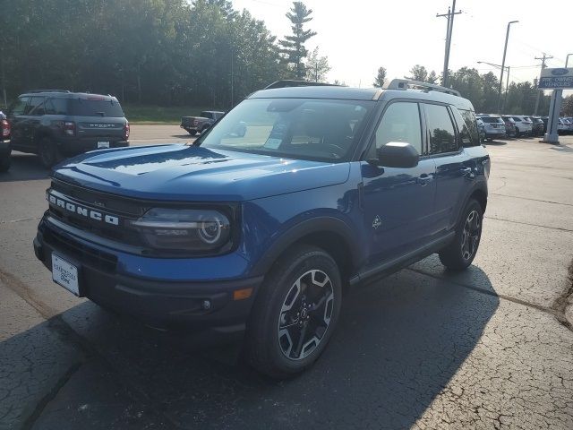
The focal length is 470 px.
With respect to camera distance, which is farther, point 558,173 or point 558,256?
point 558,173

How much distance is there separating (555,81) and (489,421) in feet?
135

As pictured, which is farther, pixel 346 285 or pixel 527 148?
pixel 527 148

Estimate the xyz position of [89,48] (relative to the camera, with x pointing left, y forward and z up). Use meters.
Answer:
(22.10, 52.34, 18.68)

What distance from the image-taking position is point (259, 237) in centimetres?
250

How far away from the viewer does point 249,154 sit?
3502 millimetres

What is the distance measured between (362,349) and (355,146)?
1472mm

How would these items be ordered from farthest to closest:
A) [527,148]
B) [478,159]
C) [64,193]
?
[527,148]
[478,159]
[64,193]

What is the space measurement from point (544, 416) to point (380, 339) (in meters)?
1.18

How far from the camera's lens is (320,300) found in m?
3.06

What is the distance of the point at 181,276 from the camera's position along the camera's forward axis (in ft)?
7.71

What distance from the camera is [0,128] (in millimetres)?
9523

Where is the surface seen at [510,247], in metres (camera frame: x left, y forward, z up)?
(-3.06, 6.34, -0.45)

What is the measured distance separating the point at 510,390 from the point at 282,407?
148 cm

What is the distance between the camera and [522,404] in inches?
111

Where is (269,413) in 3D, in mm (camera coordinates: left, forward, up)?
(93, 2602, -1108)

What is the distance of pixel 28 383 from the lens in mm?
2779

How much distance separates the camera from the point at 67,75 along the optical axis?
159ft

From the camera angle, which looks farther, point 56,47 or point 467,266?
point 56,47

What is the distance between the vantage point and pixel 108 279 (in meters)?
2.50

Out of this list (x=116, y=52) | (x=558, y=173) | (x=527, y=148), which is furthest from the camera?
(x=116, y=52)

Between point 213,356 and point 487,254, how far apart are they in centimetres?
456

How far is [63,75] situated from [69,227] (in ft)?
172
